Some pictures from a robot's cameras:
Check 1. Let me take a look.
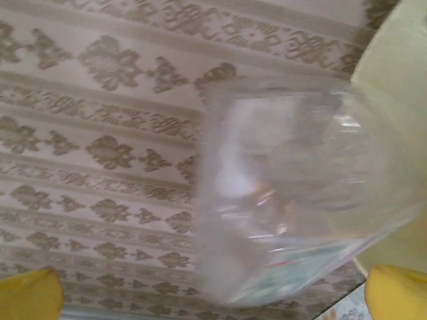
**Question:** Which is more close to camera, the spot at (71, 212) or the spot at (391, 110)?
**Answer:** spot at (391, 110)

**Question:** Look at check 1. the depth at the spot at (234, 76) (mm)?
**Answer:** 360

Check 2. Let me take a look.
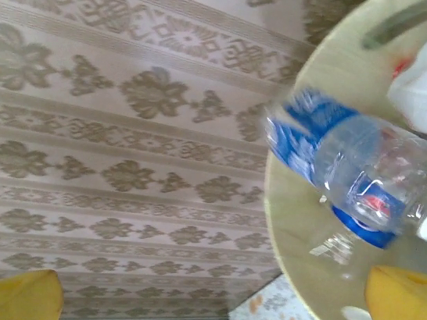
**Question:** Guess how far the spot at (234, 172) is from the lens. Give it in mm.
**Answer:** 445

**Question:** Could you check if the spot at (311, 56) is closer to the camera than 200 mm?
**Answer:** nope

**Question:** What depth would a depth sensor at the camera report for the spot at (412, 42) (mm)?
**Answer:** 268

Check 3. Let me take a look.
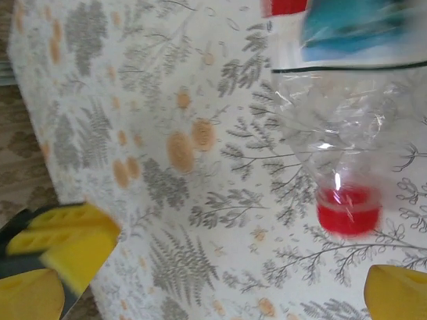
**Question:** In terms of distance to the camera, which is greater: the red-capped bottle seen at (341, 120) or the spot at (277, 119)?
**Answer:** spot at (277, 119)

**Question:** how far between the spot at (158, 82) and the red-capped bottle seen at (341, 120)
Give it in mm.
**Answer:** 183

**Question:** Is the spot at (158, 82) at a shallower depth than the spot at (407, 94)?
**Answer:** nope

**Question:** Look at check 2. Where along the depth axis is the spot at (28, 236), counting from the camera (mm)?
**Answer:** 495

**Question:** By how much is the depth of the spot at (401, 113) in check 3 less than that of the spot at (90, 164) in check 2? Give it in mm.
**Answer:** 238

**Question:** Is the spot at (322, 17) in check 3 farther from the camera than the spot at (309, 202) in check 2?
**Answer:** nope

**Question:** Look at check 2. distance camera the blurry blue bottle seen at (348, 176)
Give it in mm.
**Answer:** 205

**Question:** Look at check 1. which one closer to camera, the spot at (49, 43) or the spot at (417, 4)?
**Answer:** spot at (417, 4)

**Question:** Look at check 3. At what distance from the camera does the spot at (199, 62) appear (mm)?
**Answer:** 252

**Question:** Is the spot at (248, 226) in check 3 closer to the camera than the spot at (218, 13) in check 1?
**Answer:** yep

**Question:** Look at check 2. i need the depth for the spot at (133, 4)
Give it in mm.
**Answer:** 260

